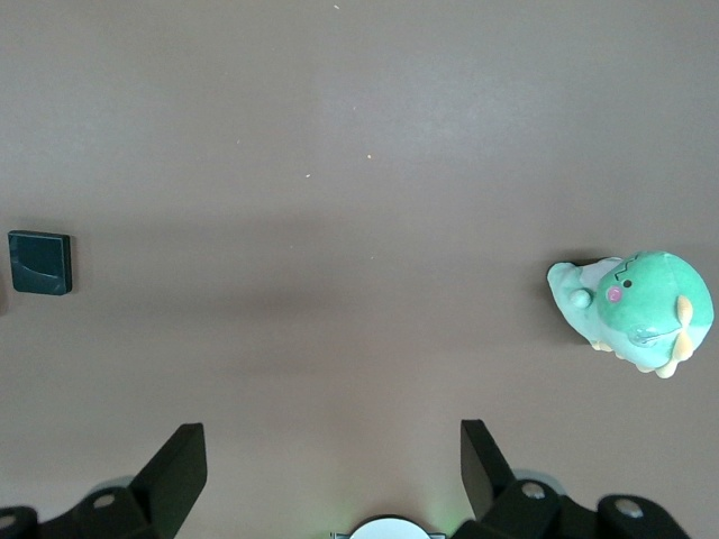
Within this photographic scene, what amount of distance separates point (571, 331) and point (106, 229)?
2.172ft

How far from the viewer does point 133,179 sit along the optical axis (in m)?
0.568

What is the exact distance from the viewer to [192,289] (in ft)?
1.988

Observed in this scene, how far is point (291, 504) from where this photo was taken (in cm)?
69.7

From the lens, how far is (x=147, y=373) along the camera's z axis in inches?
25.18

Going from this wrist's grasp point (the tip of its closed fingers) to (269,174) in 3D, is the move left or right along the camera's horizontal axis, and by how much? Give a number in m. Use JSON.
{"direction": "left", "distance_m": 0.110}

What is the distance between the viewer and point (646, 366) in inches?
18.07

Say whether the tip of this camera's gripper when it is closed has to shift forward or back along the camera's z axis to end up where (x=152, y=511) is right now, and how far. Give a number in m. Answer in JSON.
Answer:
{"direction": "back", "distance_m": 0.051}

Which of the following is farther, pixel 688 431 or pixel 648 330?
pixel 688 431

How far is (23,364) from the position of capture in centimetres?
63.8

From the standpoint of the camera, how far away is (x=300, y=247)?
0.590 meters

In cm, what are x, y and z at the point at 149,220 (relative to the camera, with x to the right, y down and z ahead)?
(-28.6, -6.8, 58.2)

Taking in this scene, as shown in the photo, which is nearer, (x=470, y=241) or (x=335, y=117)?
(x=335, y=117)

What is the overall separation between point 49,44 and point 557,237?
2.260 feet

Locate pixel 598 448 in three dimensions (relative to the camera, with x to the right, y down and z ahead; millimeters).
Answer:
(364, 274, 665)

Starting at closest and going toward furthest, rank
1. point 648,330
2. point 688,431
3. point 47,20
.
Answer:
1. point 648,330
2. point 47,20
3. point 688,431

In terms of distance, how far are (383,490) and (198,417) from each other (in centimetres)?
31.2

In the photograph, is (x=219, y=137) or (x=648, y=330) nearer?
(x=648, y=330)

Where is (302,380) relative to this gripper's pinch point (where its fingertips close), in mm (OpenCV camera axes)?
(-77, 101, 476)

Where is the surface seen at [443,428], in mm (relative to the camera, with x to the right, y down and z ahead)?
(123, 239, 658)

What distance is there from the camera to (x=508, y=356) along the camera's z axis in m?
0.628

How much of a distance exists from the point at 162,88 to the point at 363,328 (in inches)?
16.06

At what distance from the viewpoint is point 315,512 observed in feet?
2.297

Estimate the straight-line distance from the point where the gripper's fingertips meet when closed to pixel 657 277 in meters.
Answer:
0.407

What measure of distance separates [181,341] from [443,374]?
1.257 ft

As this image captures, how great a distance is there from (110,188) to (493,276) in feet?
1.733

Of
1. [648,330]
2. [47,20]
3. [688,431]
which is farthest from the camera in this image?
[688,431]
